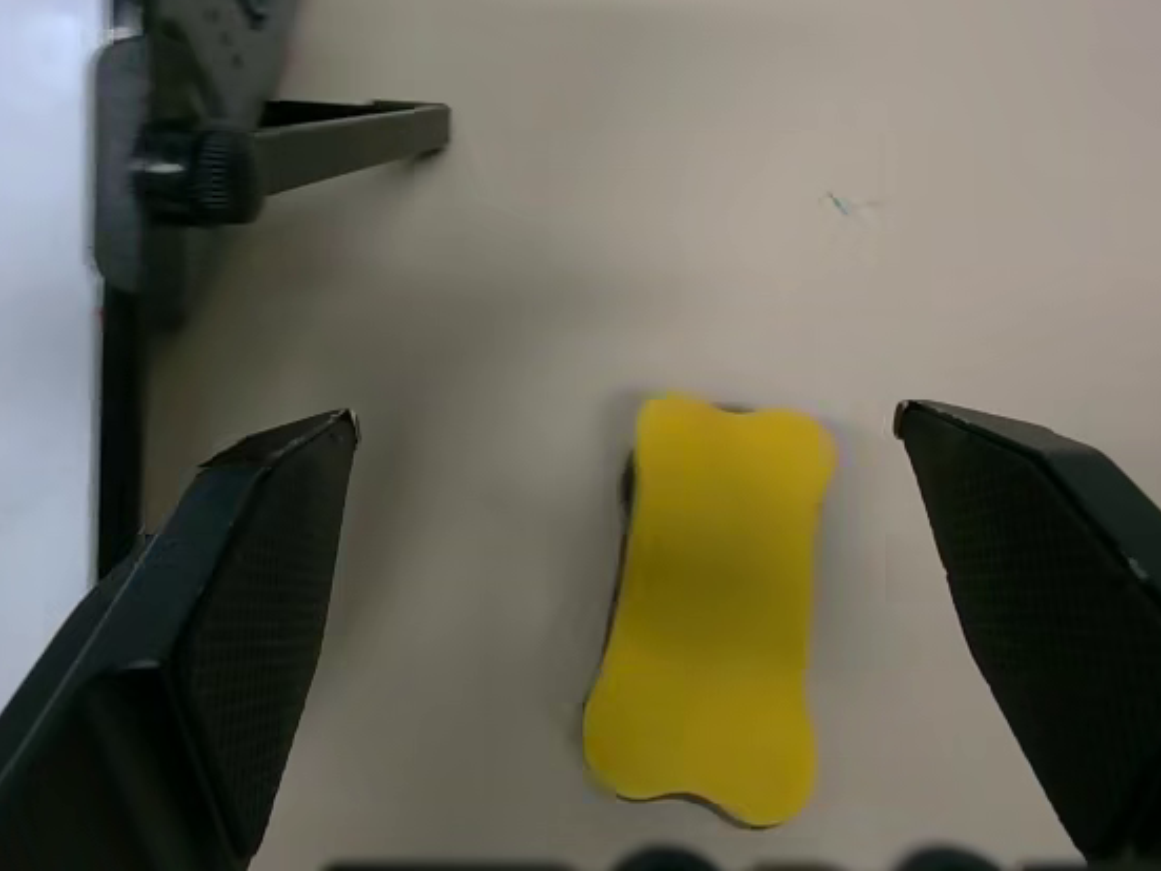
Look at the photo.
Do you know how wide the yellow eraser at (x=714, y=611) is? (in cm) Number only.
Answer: 3.5
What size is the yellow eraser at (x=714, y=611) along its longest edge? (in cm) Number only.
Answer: 7.1
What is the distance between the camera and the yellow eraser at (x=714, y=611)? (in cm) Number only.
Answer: 15.3
